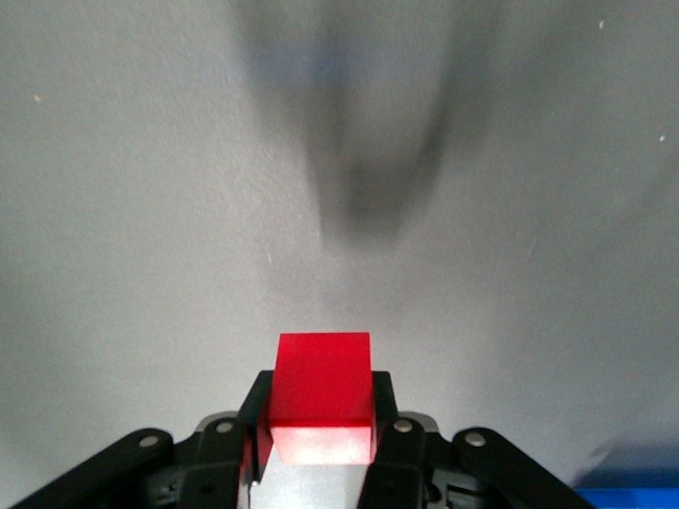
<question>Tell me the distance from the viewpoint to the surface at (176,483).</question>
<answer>approx. 105 mm</answer>
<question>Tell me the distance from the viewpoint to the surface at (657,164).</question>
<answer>approx. 171 mm</answer>
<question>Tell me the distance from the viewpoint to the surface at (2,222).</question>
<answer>approx. 188 mm</answer>
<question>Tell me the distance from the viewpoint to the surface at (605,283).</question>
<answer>approx. 212 mm</answer>
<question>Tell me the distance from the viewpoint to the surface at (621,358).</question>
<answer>approx. 251 mm</answer>
